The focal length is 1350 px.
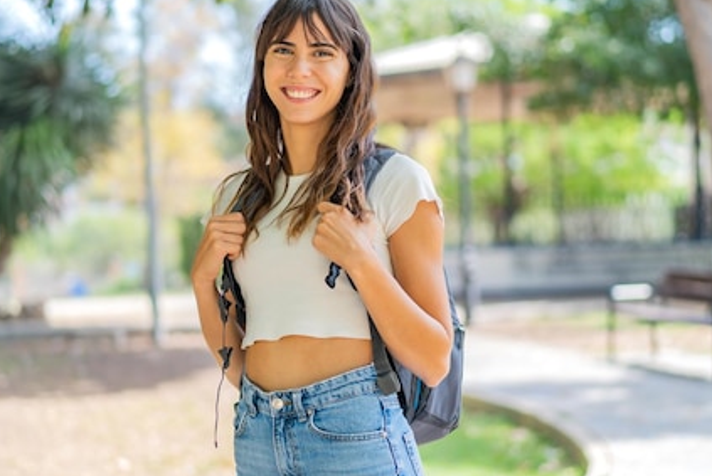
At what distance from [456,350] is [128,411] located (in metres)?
8.97

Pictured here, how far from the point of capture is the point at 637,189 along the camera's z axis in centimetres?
3261

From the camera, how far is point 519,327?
17252 mm

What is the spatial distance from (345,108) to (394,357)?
51 cm

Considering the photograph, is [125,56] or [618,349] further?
[125,56]

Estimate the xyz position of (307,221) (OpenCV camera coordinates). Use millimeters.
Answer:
(-94, -32, 2593)

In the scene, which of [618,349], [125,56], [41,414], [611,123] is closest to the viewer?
[41,414]

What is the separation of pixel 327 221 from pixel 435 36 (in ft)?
106

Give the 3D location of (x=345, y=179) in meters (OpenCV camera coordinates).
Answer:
(-0.02, -0.11, 2.58)

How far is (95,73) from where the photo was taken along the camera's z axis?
778 inches

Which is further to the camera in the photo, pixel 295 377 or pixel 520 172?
pixel 520 172

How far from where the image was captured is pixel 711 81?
15909 millimetres

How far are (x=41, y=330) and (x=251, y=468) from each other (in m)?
15.7

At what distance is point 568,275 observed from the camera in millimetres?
24497

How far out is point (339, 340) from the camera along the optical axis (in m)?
2.58

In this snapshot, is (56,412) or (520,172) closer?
(56,412)

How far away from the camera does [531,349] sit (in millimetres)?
14590

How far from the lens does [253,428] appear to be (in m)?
2.60

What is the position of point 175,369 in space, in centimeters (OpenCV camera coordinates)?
(-189, 138, 1407)

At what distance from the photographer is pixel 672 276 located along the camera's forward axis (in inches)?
519

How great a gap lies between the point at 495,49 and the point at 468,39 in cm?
52

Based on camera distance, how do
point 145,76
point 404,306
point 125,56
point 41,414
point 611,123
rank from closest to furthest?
1. point 404,306
2. point 41,414
3. point 145,76
4. point 611,123
5. point 125,56

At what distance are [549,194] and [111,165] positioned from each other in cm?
1404
